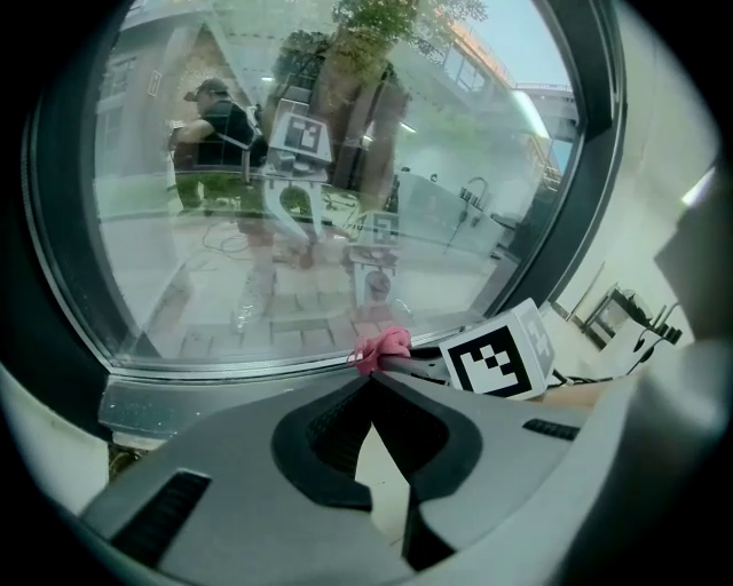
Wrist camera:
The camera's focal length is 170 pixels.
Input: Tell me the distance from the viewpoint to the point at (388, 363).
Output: 21.2 cm
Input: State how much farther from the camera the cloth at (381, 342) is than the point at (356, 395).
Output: 14.8 cm
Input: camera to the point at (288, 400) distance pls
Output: 6.7 cm
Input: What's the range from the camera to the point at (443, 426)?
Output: 5.1 cm
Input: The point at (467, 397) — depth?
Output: 6.4 cm
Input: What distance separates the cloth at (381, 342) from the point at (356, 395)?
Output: 15.1 cm
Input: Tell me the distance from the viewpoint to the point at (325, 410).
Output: 6.3 cm
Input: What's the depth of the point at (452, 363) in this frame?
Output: 12.5 cm
